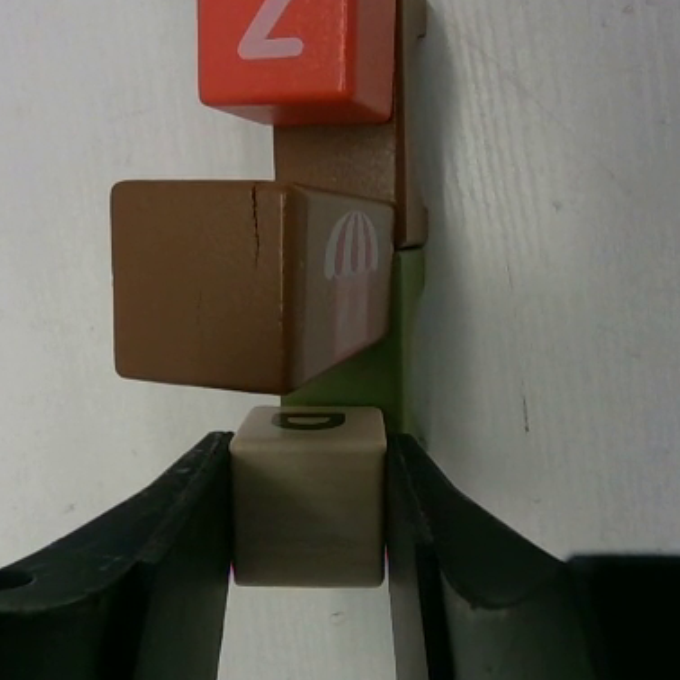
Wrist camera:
- the brown block at (252,285)_width: 3.0 centimeters
- nearest to cam (the brown block at (252,285)|the tan block at (304,463)): The brown block
- the brown block at (252,285) distance from the tan block at (304,463): 4.1 centimeters
